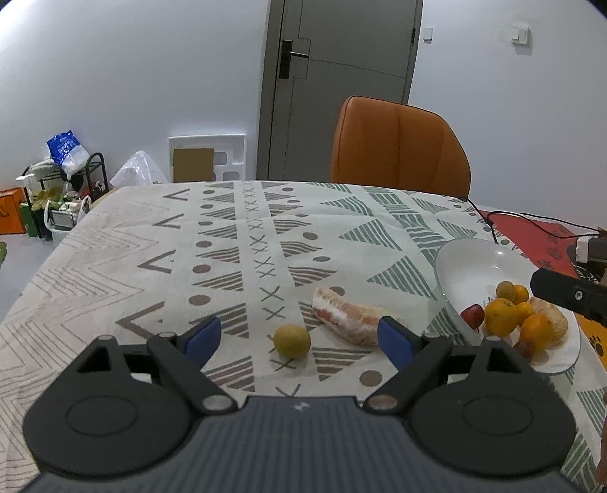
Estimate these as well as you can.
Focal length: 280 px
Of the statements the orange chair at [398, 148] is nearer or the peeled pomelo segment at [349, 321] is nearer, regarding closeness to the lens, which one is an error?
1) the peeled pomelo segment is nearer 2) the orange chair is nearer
2
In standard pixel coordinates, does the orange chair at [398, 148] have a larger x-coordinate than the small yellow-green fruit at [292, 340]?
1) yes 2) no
1
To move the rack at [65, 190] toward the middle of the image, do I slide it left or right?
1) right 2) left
1
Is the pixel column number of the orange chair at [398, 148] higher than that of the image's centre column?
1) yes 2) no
1
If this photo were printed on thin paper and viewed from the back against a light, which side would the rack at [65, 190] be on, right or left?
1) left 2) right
2
